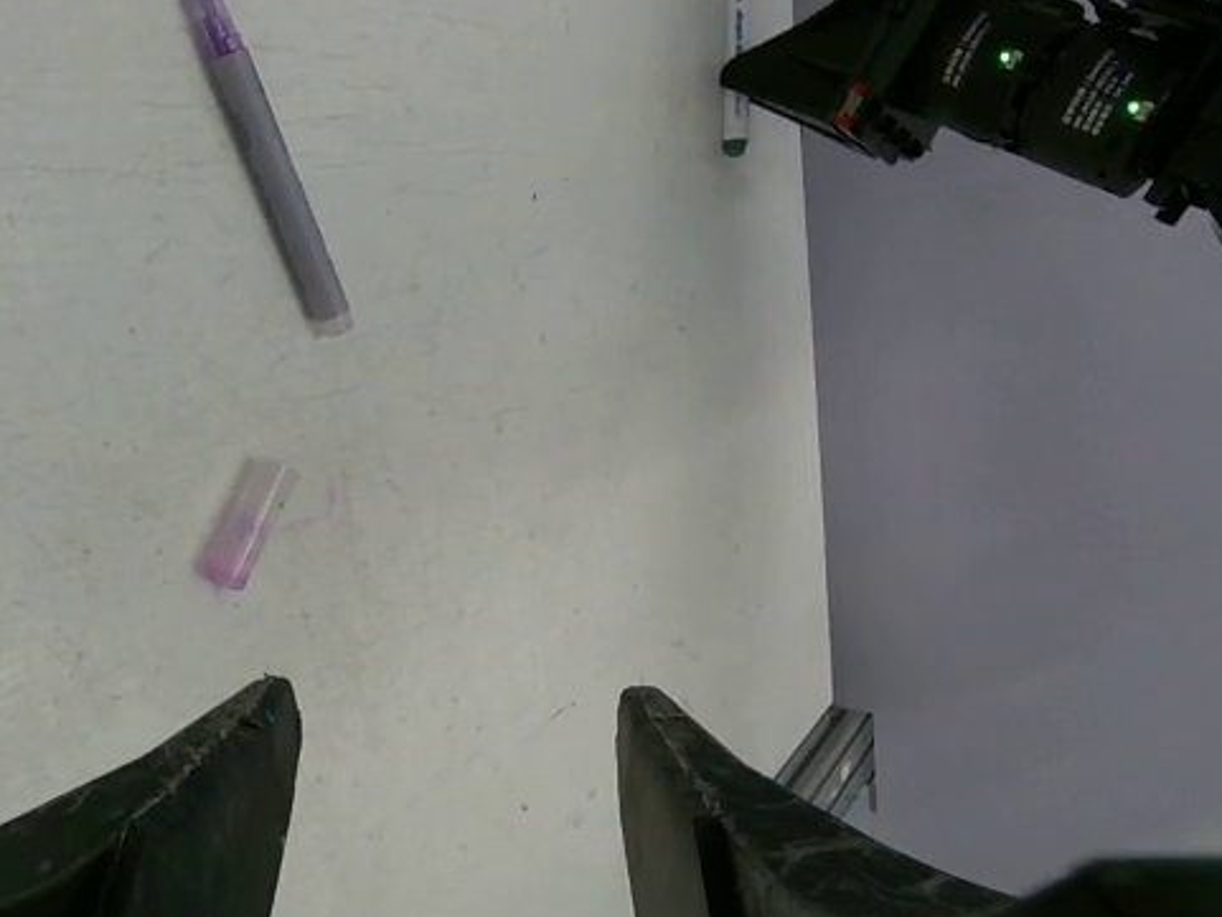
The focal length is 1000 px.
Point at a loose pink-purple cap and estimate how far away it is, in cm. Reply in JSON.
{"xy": [247, 524], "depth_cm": 29.1}
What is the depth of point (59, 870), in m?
0.079
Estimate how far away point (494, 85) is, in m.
0.371
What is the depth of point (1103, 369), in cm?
62.3
